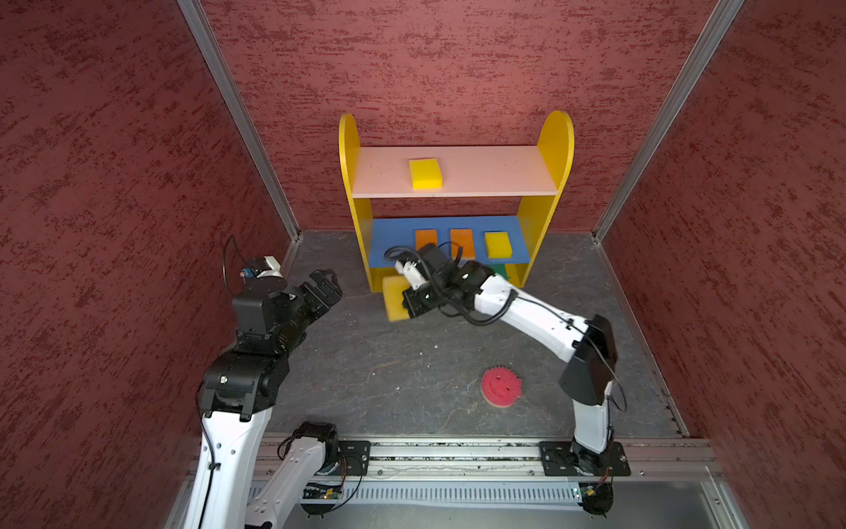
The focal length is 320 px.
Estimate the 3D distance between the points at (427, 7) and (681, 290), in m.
0.956
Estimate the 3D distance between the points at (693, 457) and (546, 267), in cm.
62.2
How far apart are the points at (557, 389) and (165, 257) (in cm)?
98.9
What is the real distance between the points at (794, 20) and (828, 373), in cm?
65.0
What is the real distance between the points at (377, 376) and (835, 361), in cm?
91.0
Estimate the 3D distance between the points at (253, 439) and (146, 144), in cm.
60.7
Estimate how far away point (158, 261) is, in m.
0.649
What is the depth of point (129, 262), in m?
0.589
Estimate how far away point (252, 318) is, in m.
0.416
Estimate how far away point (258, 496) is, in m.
0.501
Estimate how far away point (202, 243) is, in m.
0.776
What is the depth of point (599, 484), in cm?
72.2
